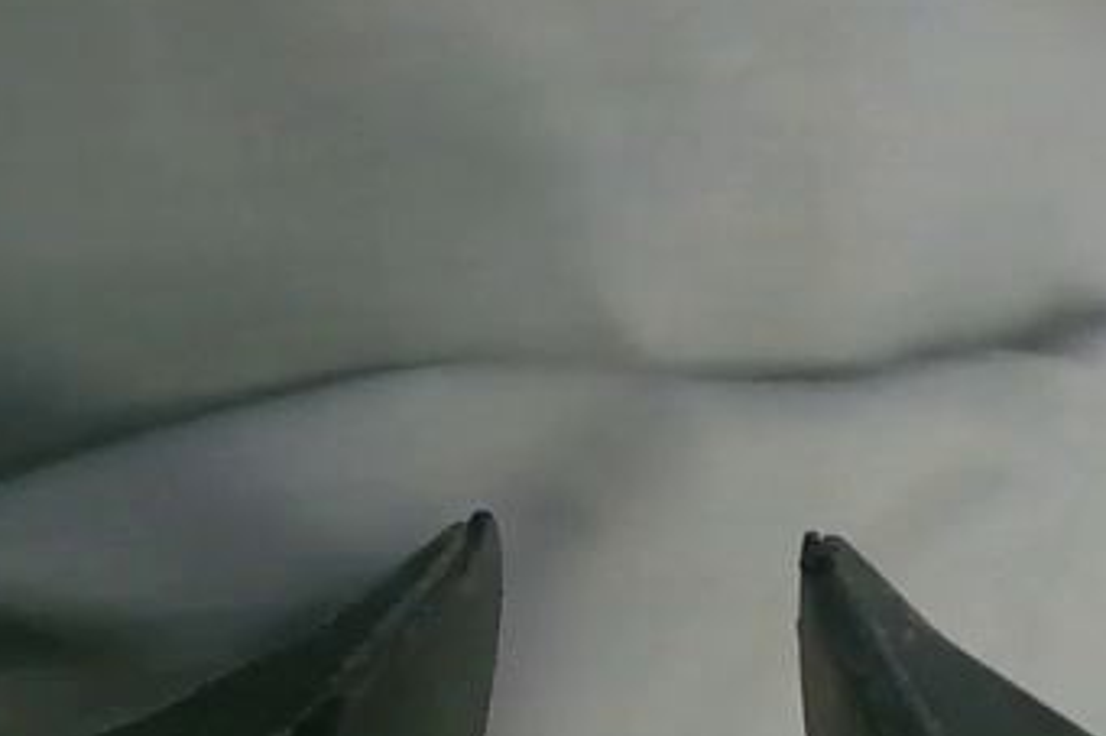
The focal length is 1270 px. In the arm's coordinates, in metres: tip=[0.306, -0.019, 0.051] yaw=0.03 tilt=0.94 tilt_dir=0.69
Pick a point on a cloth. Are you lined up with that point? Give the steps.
Cloth: at (741, 85)
Where the gripper would land if lowered straight down: (424, 452)
Gap right in the picture ≈ 0.065 m
Gap up in the picture ≈ 0.044 m
Picture right, in the arm's axes = (cos(yaw), sin(yaw)) = (cos(0.03), sin(0.03)) = (1.000, 0.030)
Picture up, in the arm's axes = (-sin(yaw), cos(yaw)) = (-0.030, 1.000)
Move = gap right · picture right + gap up · picture up = 0.065 · (1.000, 0.030) + 0.044 · (-0.030, 1.000) = (0.064, 0.046) m
Goal = tip + move = (0.306, -0.019) + (0.064, 0.046) = (0.370, 0.027) m
Distance to move = √(0.064² + 0.046²) = 0.079 m
Lined up (within 0.02 m)? 0.079 ≥ 0.02, so no
